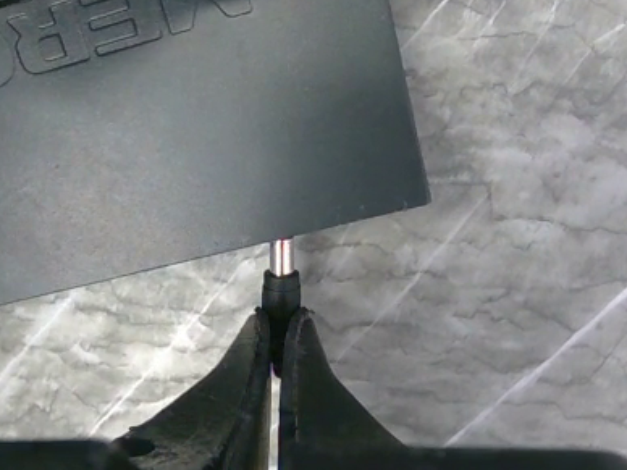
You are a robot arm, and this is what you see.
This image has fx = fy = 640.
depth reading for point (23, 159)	5.0 inches.
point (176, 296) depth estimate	6.4 inches.
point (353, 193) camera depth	5.0 inches.
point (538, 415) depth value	6.5 inches.
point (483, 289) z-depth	6.2 inches.
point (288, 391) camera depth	3.9 inches.
